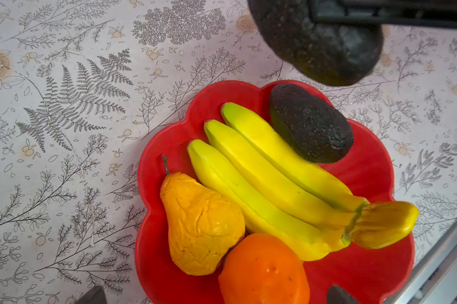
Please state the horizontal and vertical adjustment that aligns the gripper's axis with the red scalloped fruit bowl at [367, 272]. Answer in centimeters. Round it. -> To line the gripper up with the red scalloped fruit bowl at [367, 272] in its own frame, it should move 13 cm right and 8 cm down.
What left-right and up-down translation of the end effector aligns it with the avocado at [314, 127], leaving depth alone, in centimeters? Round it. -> Getting the TCP in line with the avocado at [314, 127] takes 8 cm right and 2 cm up.
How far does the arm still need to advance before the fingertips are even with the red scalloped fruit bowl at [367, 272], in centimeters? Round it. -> The forward distance from the fingertips along the tool axis to the red scalloped fruit bowl at [367, 272] is 8 cm.
